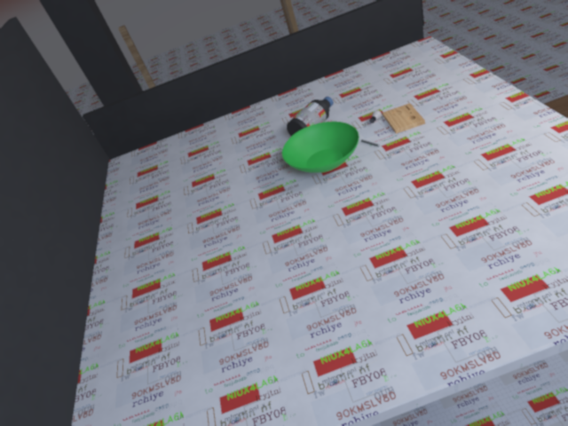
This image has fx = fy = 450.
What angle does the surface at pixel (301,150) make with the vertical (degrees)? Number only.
48
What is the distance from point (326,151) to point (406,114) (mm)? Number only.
222
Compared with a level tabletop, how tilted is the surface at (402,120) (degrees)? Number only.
1
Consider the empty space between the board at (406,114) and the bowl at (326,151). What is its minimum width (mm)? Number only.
102
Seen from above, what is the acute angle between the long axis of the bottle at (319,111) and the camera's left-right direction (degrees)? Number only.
51
